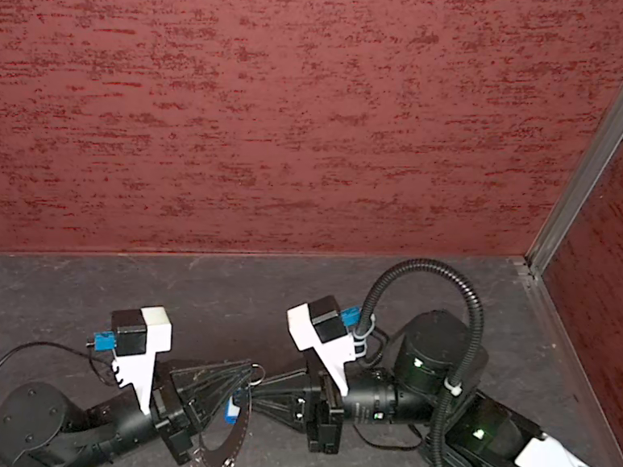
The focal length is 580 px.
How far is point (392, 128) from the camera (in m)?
1.030
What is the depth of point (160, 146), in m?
1.056
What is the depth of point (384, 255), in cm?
125.9
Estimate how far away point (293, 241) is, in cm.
124.4
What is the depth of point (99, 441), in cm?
52.6
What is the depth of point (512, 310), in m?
1.165
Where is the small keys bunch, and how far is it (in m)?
(255, 458), 0.952 m
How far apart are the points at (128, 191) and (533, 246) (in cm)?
86.3
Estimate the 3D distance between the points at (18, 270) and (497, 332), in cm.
97.0
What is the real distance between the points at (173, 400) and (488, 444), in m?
0.282
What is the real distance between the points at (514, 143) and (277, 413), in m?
0.777
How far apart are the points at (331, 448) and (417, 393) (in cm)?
9.5
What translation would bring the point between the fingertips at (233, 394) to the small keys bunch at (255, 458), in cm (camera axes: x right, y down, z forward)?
3.5, 15.5, 36.6
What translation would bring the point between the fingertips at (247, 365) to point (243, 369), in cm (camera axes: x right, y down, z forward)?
-0.4, 0.4, -0.3
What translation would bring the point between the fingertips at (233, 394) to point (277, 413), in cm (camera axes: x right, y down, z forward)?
4.4, 1.9, 0.0
